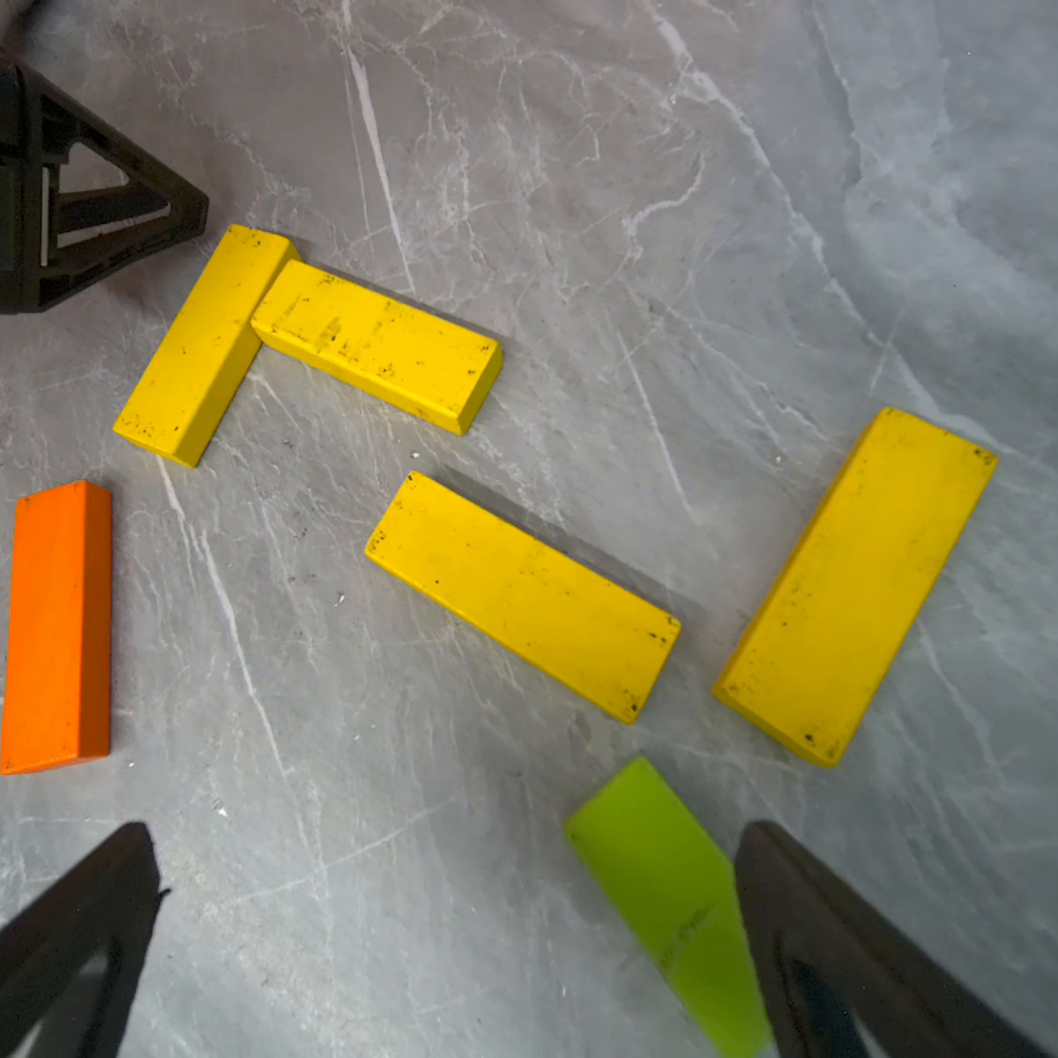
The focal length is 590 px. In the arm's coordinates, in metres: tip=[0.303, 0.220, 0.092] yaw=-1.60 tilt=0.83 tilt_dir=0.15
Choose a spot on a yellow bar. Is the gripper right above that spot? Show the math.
Yellow bar: at (384, 346)
Spot straight below the gripper: (502, 811)
Gap right in the picture ~ -0.035 m
Gap up in the picture ~ 0.136 m
Picture right, in the arm's axes = (cos(yaw), sin(yaw)) = (cos(-1.60), sin(-1.60)) = (-0.029, -1.000)
Picture up, in the arm's axes = (-sin(yaw), cos(yaw)) = (1.000, -0.029)
Move = gap right * picture right + gap up * picture up = -0.035 * (-0.029, -1.000) + 0.136 * (1.000, -0.029) = (0.137, 0.031) m
Target = tip + move = (0.303, 0.220) + (0.137, 0.031) = (0.440, 0.251) m
Distance to move = sqrt(0.137**2 + 0.031**2) = 0.140 m
Lined up (within 0.02 m)? 0.140 >= 0.02, so no
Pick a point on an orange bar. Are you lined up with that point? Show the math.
Orange bar: at (55, 729)
Spot straight below the gripper: (502, 811)
Gap right in the picture ~ -0.139 m
Gap up in the picture ~ 0.020 m
Picture right, in the arm's axes = (cos(yaw), sin(yaw)) = (cos(-1.60), sin(-1.60)) = (-0.029, -1.000)
Picture up, in the arm's axes = (-sin(yaw), cos(yaw)) = (1.000, -0.029)
Move = gap right * picture right + gap up * picture up = -0.139 * (-0.029, -1.000) + 0.020 * (1.000, -0.029) = (0.024, 0.138) m
Target = tip + move = (0.303, 0.220) + (0.024, 0.138) = (0.327, 0.358) m
Distance to move = sqrt(0.024**2 + 0.138**2) = 0.140 m
Lined up (within 0.02 m)? 0.140 >= 0.02, so no
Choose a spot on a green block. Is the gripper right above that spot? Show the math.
Green block: at (660, 868)
Spot straight below the gripper: (502, 811)
Gap right in the picture ~ 0.040 m
Gap up in the picture ~ -0.011 m
Picture right, in the arm's axes = (cos(yaw), sin(yaw)) = (cos(-1.60), sin(-1.60)) = (-0.029, -1.000)
Picture up, in the arm's axes = (-sin(yaw), cos(yaw)) = (1.000, -0.029)
Move = gap right * picture right + gap up * picture up = 0.040 * (-0.029, -1.000) + (-0.011) * (1.000, -0.029) = (-0.012, -0.040) m
Target = tip + move = (0.303, 0.220) + (-0.012, -0.040) = (0.291, 0.180) m
Distance to move = sqrt((-0.012)**2 + (-0.040)**2) = 0.042 m
Lined up (within 0.02 m)? 0.042 >= 0.02, so no
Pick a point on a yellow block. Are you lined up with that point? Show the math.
Yellow block: at (819, 644)
Spot straight below the gripper: (502, 811)
Gap right in the picture ~ 0.085 m
Gap up in the picture ~ 0.038 m
Picture right, in the arm's axes = (cos(yaw), sin(yaw)) = (cos(-1.60), sin(-1.60)) = (-0.029, -1.000)
Picture up, in the arm's axes = (-sin(yaw), cos(yaw)) = (1.000, -0.029)
Move = gap right * picture right + gap up * picture up = 0.085 * (-0.029, -1.000) + 0.038 * (1.000, -0.029) = (0.036, -0.086) m
Target = tip + move = (0.303, 0.220) + (0.036, -0.086) = (0.339, 0.134) m
Distance to move = sqrt(0.036**2 + (-0.086)**2) = 0.093 m
Lined up (within 0.02 m)? 0.093 >= 0.02, so no
